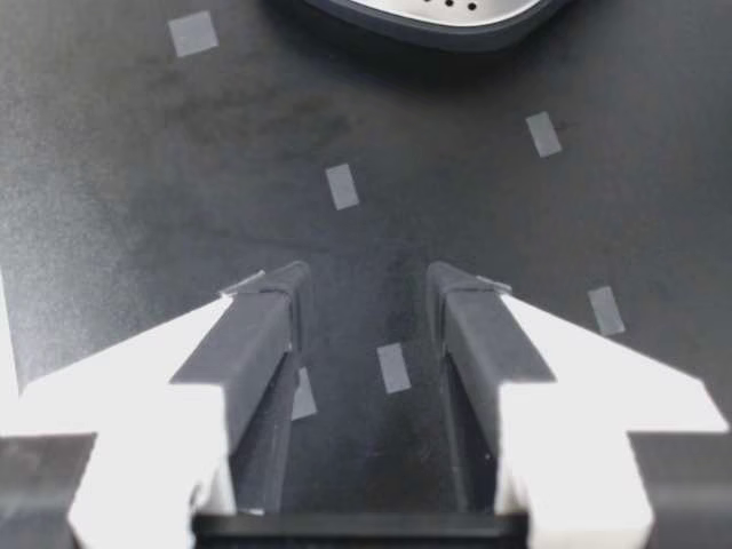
Distance of the spot at pixel [646, 205] from the lens? Answer in inches.
12.0 in
Distance of the spot at pixel [382, 44] from the lens? Answer in inches.
12.7 in
Distance of the spot at pixel [387, 361] from the lens? Answer in inches.
11.6 in
Distance of the spot at pixel [295, 411] from the lens? Answer in inches.
11.5 in
Distance of the spot at pixel [150, 121] from the lens? Answer in inches.
12.5 in
Distance of the spot at pixel [236, 162] from the lens? Answer in inches.
12.3 in
What's the distance to the spot at pixel [555, 183] from the camera position? Answer in inches.
12.1 in
